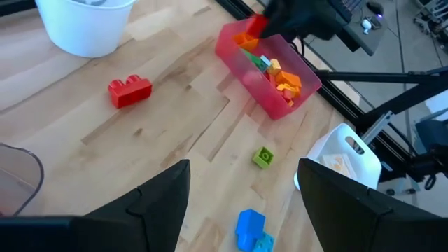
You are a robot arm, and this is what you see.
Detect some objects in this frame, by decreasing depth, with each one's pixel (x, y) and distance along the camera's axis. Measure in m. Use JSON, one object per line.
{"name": "orange toy block", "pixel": [282, 77], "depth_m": 0.593}
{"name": "green toy block", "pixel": [259, 62], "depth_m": 0.570}
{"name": "white plastic basket", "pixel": [367, 167], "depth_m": 0.531}
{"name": "pink plastic bin", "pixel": [260, 87], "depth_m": 0.517}
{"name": "green toy block", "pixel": [263, 157], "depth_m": 0.445}
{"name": "blue toy block", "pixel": [249, 229], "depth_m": 0.352}
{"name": "white bucket", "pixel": [82, 28], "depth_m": 0.334}
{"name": "clear plastic container", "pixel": [22, 174], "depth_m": 0.277}

